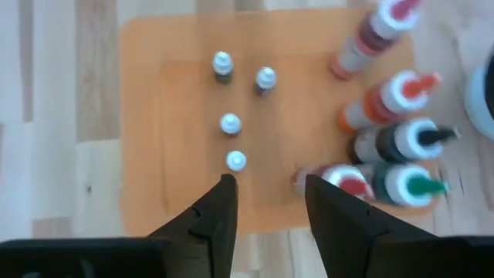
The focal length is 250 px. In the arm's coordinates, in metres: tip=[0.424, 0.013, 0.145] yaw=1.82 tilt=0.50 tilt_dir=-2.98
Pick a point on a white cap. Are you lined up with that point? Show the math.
White cap: at (235, 157)
Going straight down, the gripper lands at: (251, 178)
Offset right in the image ≈ -0.017 m
Offset up in the image ≈ 0.019 m
Image right, in the arm's axes = (cos(yaw), sin(yaw)) = (cos(1.82), sin(1.82)) = (-0.247, 0.969)
Image up, in the arm's axes = (-sin(yaw), cos(yaw)) = (-0.969, -0.247)
Move = offset right × image right + offset up × image up = -0.017 × (-0.247, 0.969) + 0.019 × (-0.969, -0.247) = (-0.014, -0.021) m
New position = tip + move = (0.424, 0.013) + (-0.014, -0.021) = (0.410, -0.008) m
Length of the move = √((-0.014)² + (-0.021)²) = 0.025 m
Lined up (within 0.02 m)? 0.025 ≥ 0.02, so no
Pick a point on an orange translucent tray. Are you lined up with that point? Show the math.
Orange translucent tray: at (175, 100)
Going straight down, the gripper lands at: (251, 178)
Offset right in the image ≈ -0.082 m
Offset up in the image ≈ 0.082 m
Image right, in the arm's axes = (cos(yaw), sin(yaw)) = (cos(1.82), sin(1.82)) = (-0.247, 0.969)
Image up, in the arm's axes = (-sin(yaw), cos(yaw)) = (-0.969, -0.247)
Move = offset right × image right + offset up × image up = -0.082 × (-0.247, 0.969) + 0.082 × (-0.969, -0.247) = (-0.059, -0.100) m
New position = tip + move = (0.424, 0.013) + (-0.059, -0.100) = (0.365, -0.087) m
Length of the move = √((-0.059)² + (-0.100)²) = 0.116 m
Lined up (within 0.02 m)? 0.116 ≥ 0.02, so no
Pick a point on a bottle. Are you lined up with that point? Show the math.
Bottle: at (384, 24)
Going straight down, the gripper lands at: (251, 178)
Offset right in the image ≈ 0.096 m
Offset up in the image ≈ 0.117 m
Image right, in the arm's axes = (cos(yaw), sin(yaw)) = (cos(1.82), sin(1.82)) = (-0.247, 0.969)
Image up, in the arm's axes = (-sin(yaw), cos(yaw)) = (-0.969, -0.247)
Move = offset right × image right + offset up × image up = 0.096 × (-0.247, 0.969) + 0.117 × (-0.969, -0.247) = (-0.137, 0.064) m
New position = tip + move = (0.424, 0.013) + (-0.137, 0.064) = (0.287, 0.077) m
Length of the move = √((-0.137)² + 0.064²) = 0.151 m
Lined up (within 0.02 m)? 0.151 ≥ 0.02, so no
